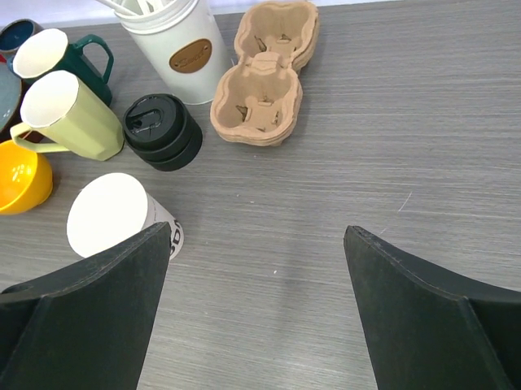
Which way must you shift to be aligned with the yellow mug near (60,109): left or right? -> Looks like left.
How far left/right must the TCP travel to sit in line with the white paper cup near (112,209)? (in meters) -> Roughly 0.14 m left.
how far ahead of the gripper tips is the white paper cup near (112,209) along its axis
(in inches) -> Close to 4 in.
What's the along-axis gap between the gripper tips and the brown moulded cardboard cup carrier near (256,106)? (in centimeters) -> About 28 cm.
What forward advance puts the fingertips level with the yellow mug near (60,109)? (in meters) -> Looks like 0.24 m.
